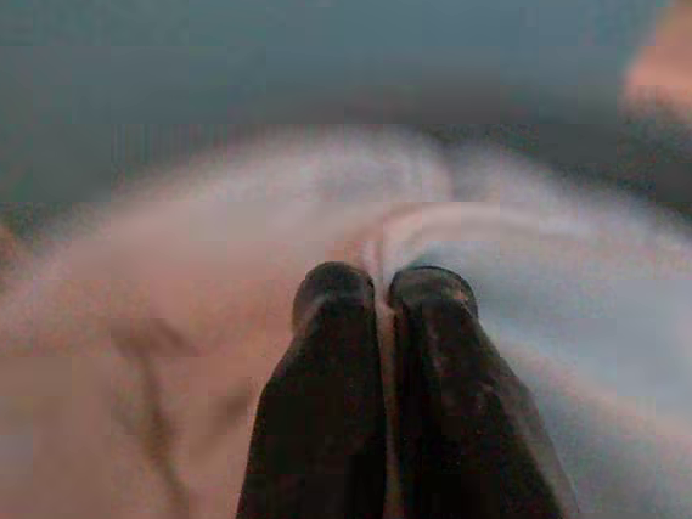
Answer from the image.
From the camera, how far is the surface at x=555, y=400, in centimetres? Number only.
7.9
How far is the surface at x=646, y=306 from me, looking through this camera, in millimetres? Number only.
104
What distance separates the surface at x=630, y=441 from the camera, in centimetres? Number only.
7.6
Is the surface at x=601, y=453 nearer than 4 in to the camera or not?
yep
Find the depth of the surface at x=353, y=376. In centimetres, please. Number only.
6.4
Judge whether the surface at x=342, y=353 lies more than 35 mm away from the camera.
yep
